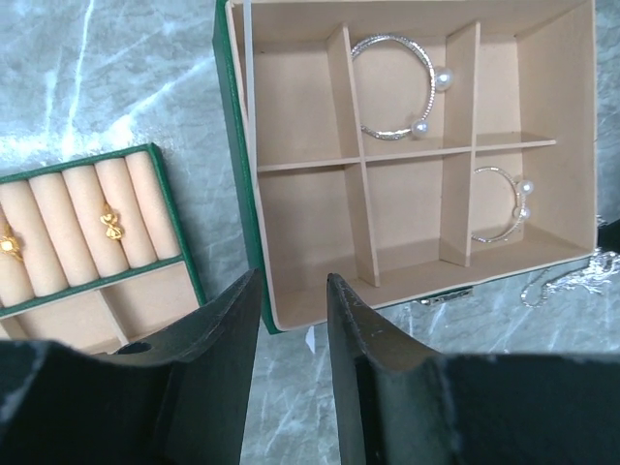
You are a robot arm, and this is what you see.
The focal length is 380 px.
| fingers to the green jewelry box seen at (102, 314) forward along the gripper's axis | 0.026 meters |
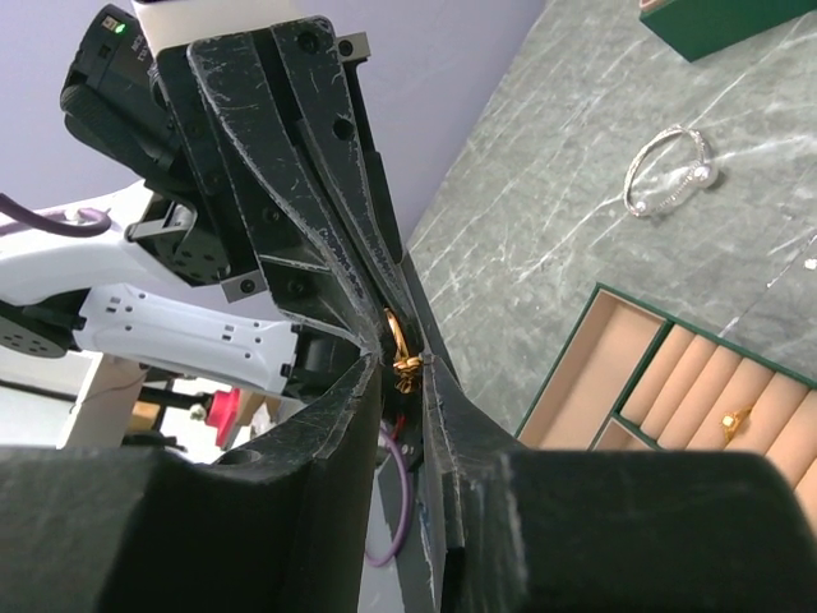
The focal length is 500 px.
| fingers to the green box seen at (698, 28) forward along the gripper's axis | 0.285 meters |
